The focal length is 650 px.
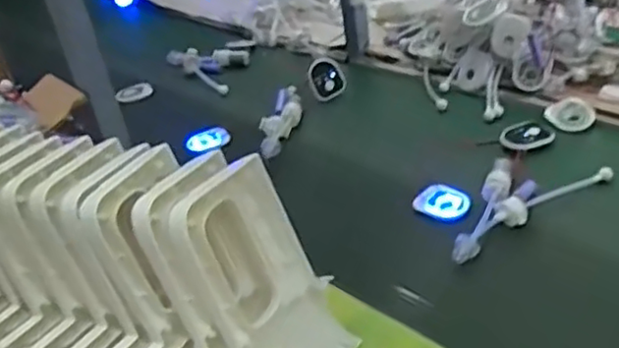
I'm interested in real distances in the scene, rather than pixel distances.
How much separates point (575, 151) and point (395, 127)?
0.743ft

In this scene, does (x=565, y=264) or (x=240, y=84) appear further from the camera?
(x=240, y=84)

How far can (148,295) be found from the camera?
1.652 feet

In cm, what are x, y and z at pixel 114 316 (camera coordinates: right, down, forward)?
(-15.6, 11.4, 52.7)

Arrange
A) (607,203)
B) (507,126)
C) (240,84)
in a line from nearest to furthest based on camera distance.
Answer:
(607,203) → (507,126) → (240,84)

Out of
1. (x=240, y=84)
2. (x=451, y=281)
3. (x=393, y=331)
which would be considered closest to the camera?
(x=393, y=331)

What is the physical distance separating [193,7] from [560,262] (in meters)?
0.93

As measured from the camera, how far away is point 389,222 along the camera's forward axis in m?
0.68

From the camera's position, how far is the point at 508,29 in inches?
34.01

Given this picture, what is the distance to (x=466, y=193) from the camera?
0.72 m

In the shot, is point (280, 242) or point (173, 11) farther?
point (173, 11)

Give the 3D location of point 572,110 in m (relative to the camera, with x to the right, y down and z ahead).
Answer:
(0.328, -0.079, 0.805)

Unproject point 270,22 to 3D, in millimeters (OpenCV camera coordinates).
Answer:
(-72, -281, 1206)

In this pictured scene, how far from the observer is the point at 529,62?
0.85m

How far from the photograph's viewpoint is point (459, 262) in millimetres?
628

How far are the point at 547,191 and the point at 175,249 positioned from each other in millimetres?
413

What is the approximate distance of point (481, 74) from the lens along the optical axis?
89.6 centimetres

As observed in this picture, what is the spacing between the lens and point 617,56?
83.9 centimetres

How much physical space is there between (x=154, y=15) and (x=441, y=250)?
100.5 cm

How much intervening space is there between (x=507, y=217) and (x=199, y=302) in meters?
0.33

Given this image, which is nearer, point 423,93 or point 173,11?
point 423,93

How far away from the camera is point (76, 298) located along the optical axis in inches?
21.20

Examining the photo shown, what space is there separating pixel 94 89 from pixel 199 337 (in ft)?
1.16
